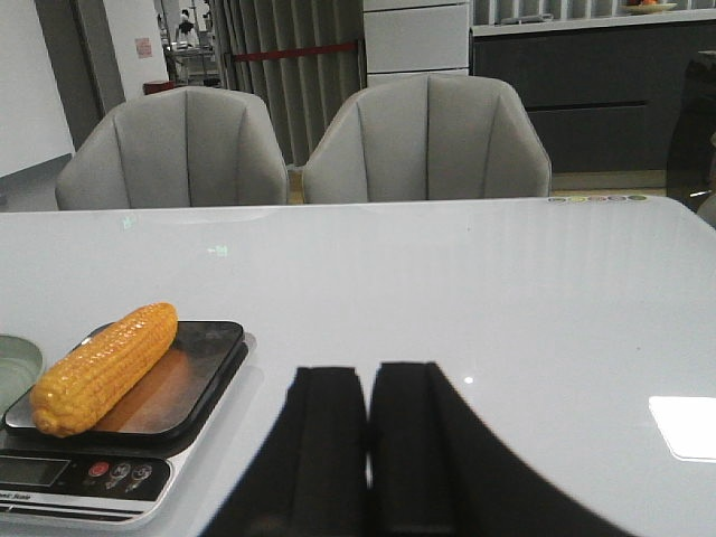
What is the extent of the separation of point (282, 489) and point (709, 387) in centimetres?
43.6

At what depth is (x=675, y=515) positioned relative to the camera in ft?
1.028

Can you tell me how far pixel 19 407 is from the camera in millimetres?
388

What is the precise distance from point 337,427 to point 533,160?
96.9cm

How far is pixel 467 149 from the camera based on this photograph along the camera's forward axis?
3.620ft

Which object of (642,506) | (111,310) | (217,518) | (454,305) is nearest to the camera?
(217,518)

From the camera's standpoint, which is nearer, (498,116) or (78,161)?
(498,116)

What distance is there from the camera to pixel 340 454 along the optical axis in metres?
0.087

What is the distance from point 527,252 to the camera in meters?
0.664

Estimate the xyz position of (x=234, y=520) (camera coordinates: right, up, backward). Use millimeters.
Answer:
(-16, -34, -72)

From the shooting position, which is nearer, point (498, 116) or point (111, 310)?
point (111, 310)

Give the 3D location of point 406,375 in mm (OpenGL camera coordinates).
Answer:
(11, -24, -112)

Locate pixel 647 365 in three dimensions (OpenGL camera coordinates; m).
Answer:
(0.232, -0.087, -0.442)

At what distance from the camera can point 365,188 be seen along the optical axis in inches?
45.35

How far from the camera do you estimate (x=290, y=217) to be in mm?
853

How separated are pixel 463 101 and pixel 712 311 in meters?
0.705

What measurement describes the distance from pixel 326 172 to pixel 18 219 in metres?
0.550

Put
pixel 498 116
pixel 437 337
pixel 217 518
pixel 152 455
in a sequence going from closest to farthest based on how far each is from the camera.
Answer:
pixel 217 518 → pixel 152 455 → pixel 437 337 → pixel 498 116

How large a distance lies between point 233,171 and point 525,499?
1.161m

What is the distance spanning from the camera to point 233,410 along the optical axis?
425 millimetres

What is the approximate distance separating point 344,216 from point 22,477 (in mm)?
565

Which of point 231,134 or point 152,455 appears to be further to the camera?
point 231,134

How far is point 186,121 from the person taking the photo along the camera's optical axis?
1.225 meters
